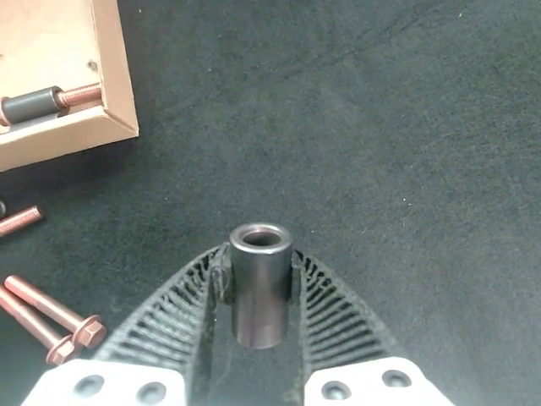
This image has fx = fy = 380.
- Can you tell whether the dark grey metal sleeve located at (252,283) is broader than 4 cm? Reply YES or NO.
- NO.
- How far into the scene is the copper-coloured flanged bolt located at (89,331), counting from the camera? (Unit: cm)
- 23 cm.
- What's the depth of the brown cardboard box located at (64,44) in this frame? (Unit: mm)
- 283 mm.
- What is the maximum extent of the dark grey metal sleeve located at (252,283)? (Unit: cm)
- 4 cm.
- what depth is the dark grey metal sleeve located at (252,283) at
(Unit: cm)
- 12 cm.
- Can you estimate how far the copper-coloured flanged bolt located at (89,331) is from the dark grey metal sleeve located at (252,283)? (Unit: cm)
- 16 cm.
